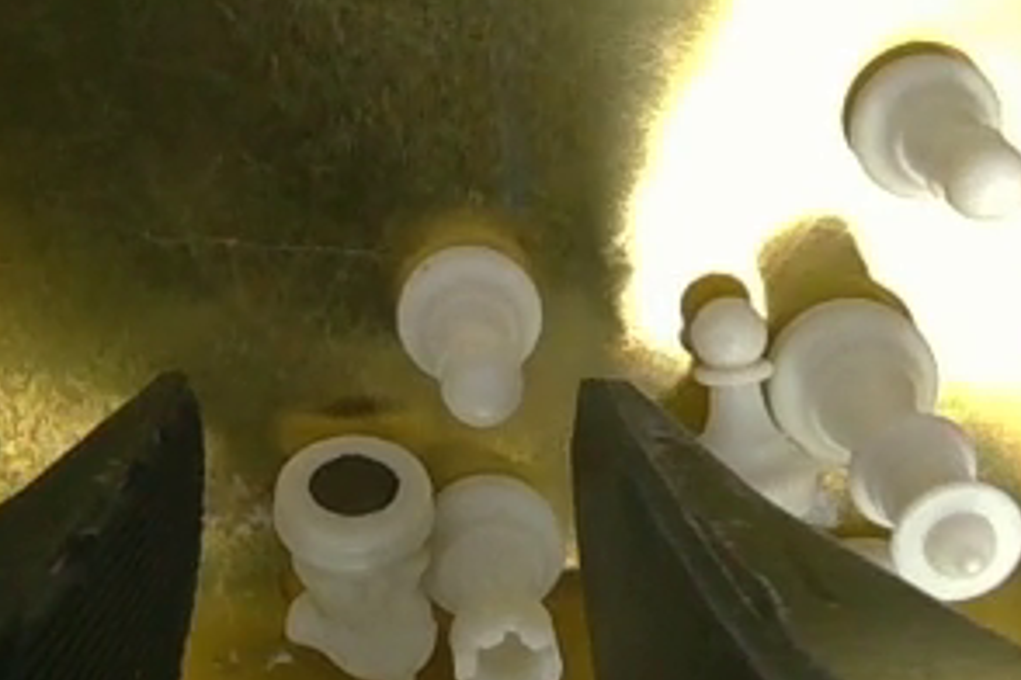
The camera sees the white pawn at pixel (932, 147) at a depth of 15.1 centimeters.
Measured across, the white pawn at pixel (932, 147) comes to 1.4 centimeters.
